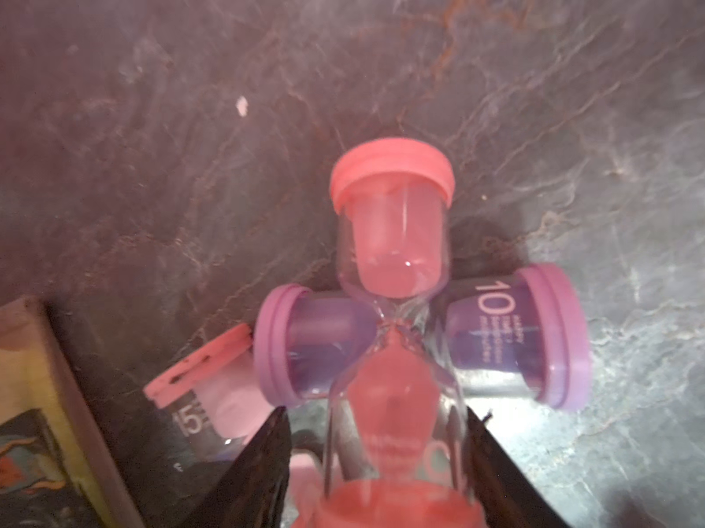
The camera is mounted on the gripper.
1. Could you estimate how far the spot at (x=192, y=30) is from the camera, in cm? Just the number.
13.7
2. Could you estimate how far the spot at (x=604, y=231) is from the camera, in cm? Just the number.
10.6
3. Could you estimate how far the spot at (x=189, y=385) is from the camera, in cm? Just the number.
11.2
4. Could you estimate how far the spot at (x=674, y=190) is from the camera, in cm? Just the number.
9.9
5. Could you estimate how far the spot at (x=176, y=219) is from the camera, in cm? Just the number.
15.2
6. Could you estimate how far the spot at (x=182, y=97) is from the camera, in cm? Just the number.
14.3
